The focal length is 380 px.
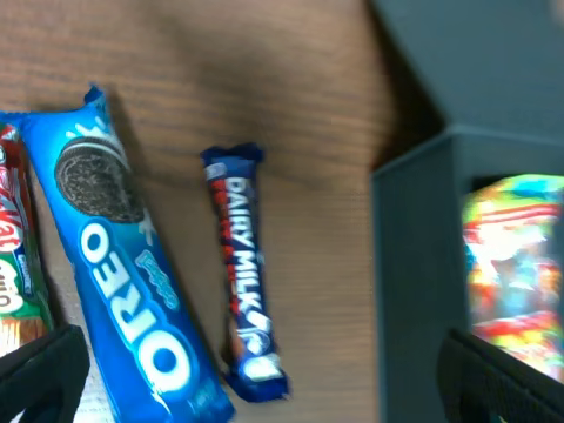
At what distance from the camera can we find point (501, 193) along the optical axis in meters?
0.263

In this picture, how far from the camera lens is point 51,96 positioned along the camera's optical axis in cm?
21.3

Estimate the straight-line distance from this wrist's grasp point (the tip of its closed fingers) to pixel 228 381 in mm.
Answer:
121

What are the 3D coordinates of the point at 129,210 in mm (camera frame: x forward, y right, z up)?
(181, -74, 0)

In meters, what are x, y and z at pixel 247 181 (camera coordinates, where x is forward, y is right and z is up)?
(0.217, -0.020, 0.017)

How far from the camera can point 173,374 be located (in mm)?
175

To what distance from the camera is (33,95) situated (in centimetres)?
21.0

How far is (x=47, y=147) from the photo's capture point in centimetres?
17.2

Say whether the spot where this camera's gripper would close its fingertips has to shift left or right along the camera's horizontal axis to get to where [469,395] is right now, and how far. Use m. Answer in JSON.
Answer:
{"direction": "right", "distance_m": 0.047}

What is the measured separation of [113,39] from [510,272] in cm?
29.5

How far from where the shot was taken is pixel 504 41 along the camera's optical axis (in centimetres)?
28.8

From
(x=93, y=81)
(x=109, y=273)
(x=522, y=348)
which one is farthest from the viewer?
(x=522, y=348)

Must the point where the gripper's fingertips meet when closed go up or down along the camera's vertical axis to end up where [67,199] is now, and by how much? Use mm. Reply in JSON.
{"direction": "up", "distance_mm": 40}

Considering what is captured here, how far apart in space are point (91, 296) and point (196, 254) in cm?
6.6

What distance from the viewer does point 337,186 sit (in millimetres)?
260

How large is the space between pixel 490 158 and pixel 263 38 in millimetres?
164

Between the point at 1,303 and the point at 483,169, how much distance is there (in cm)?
27.5

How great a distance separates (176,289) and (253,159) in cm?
8.6

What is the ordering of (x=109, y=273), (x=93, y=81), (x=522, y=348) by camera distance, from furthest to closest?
1. (x=522, y=348)
2. (x=93, y=81)
3. (x=109, y=273)

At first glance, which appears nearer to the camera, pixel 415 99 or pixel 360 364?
pixel 360 364

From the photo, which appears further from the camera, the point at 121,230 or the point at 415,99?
the point at 415,99

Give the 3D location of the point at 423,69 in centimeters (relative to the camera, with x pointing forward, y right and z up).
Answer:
(22.4, 8.1, 8.2)

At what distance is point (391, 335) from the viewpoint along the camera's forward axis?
0.233 m

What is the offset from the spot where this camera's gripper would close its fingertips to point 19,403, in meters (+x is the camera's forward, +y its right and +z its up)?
(-0.027, -0.042, -0.002)

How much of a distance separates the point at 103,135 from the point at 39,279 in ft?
0.262

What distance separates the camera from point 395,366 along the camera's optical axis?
0.749 feet

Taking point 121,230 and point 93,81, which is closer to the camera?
point 121,230
